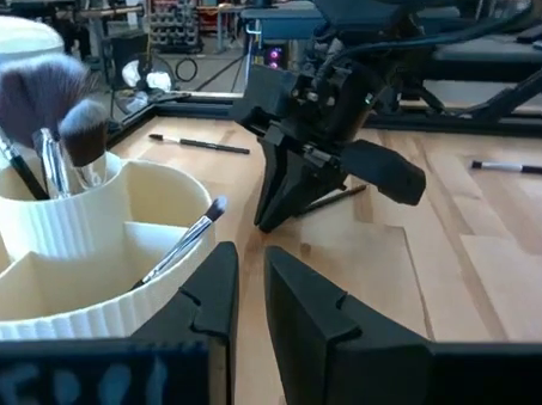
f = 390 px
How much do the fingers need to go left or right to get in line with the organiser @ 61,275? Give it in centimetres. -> 8.1 cm left.
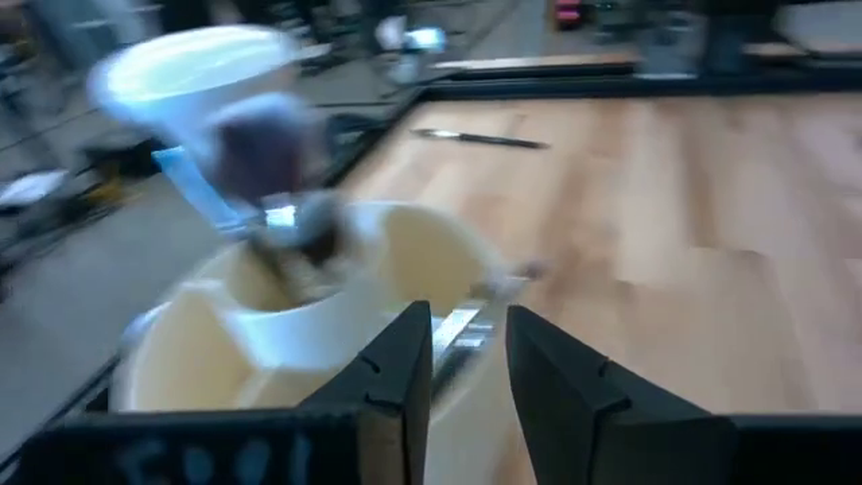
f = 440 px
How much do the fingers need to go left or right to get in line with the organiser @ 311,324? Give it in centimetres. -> 5.1 cm left.
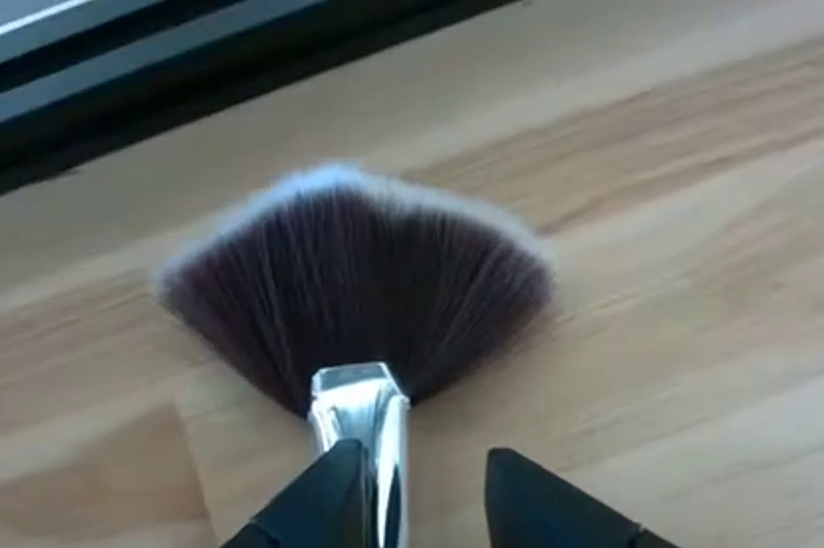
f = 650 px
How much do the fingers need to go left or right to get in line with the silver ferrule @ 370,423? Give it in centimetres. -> 1.0 cm left.
